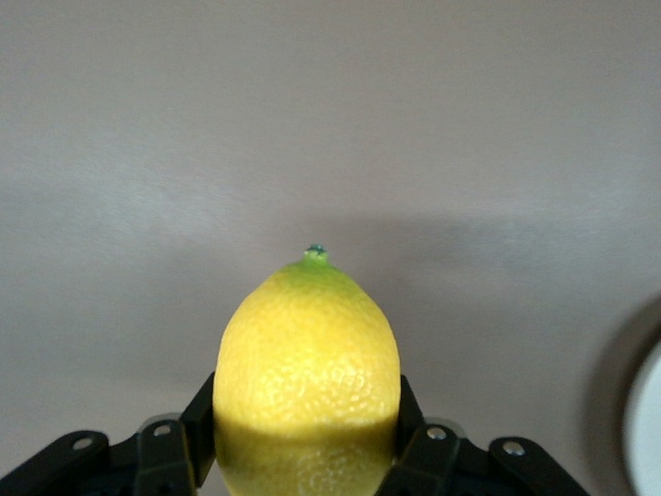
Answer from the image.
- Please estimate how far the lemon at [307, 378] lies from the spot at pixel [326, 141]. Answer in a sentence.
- As the crow flies, the lemon at [307, 378] to the spot at pixel [326, 141] is 17cm.
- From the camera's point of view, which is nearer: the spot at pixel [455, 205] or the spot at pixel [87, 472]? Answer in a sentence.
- Comparing the spot at pixel [455, 205] with the spot at pixel [87, 472], the nearer to the camera is the spot at pixel [87, 472].
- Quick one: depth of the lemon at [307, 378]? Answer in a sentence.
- In camera coordinates, the lemon at [307, 378] has a depth of 12cm.
